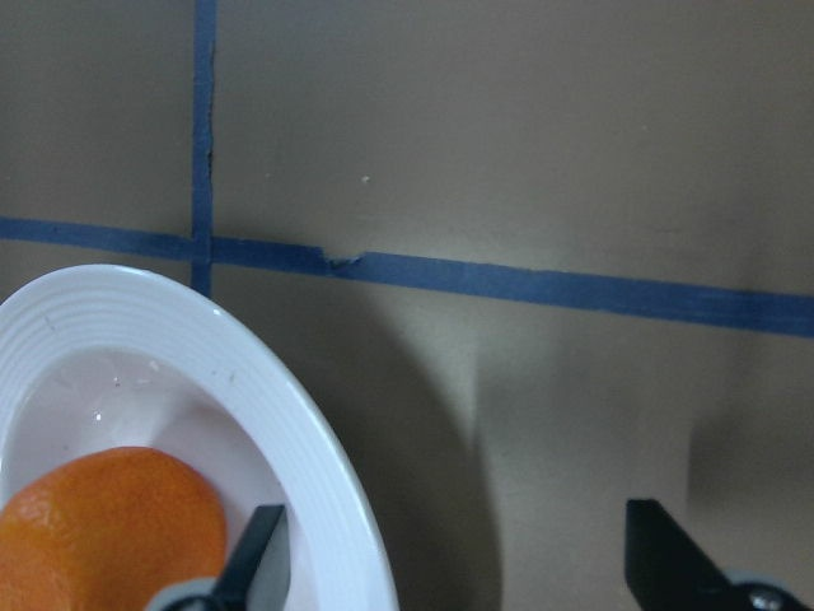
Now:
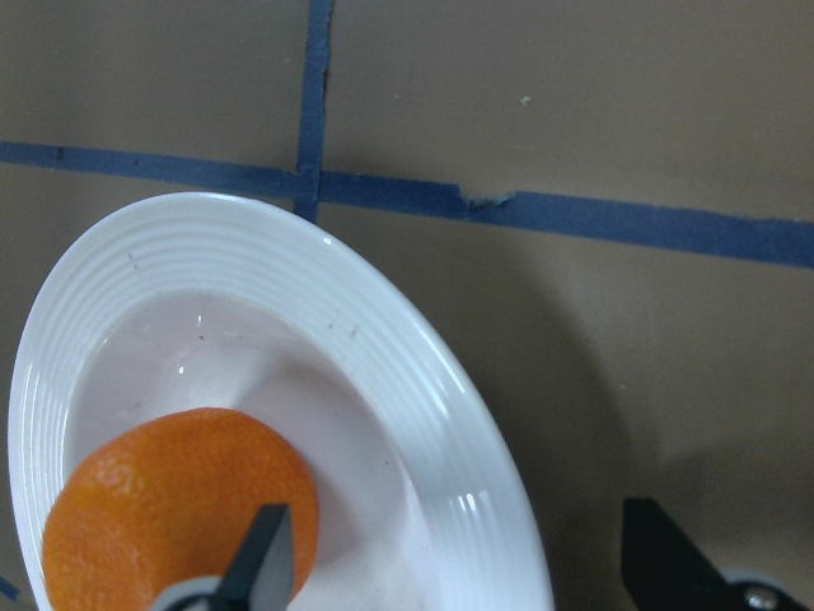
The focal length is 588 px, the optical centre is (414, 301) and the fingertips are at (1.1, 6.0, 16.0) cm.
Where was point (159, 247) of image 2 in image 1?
[71, 311]
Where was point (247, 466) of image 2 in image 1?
[154, 495]
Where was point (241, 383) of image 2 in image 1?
[155, 423]
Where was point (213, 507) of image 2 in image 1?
[121, 531]
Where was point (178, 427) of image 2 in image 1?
[93, 465]
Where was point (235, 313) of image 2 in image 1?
[143, 364]
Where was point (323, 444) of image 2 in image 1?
[227, 472]
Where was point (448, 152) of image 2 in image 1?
[311, 220]
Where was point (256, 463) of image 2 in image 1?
[162, 492]
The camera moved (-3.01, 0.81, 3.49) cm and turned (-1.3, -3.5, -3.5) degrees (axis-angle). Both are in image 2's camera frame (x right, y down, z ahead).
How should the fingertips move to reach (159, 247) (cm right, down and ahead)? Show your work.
Match in image 1: (71, 311)
Lens distortion: small
Corrected for the turn = (71, 311) rotated by (1.3, 3.5, 3.5) degrees = (118, 278)
Disparity in x = 118 - 159 = -41 px
Pixels from centre = 118 - 414 = -296 px
Depth = (focal length * move right - pixels from centre * move ahead) / disparity = (588 * (-3.01) - (-296) * 3.49) / (-41) = (-1769.88 - (-1033.04)) / (-41) = -736.84 / (-41) = 18.0 cm
Right of the camera = (x - centre x) * depth / focal length = (159 - 414) * 18.0 / 588 = -7.8 cm
Down from the camera = (y - centre y) * depth / focal length = (247 - 301) * 18.0 / 588 = -1.7 cm
Offset = (right, down, depth) - fingertips = (-7.8, -1.7, 18.0) - (1.1, 6.0, 16.0) = (-8.9, -7.7, 2.0) cm
Between the fingers? no
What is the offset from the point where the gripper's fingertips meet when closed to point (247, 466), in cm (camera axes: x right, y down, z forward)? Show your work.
Match in image 1: (154, 495)
Lens distortion: small
Corrected for the turn = (154, 495) rotated by (1.3, 3.5, 3.5) degrees = (187, 461)
Disparity in x = 187 - 247 = -60 px
Pixels from centre = 187 - 414 = -227 px
Depth = (focal length * move right - pixels from centre * move ahead) / disparity = (588 * (-3.01) - (-227) * 3.49) / (-60) = (-1769.88 - (-792.23)) / (-60) = -977.65 / (-60) = 16.3 cm
Right of the camera = (x - centre x) * depth / focal length = (247 - 414) * 16.3 / 588 = -4.6 cm
Down from the camera = (y - centre y) * depth / focal length = (466 - 301) * 16.3 / 588 = 4.6 cm
Offset = (right, down, depth) - fingertips = (-4.6, 4.6, 16.3) - (1.1, 6.0, 16.0) = (-5.7, -1.4, 0.3) cm
Between the fingers? no
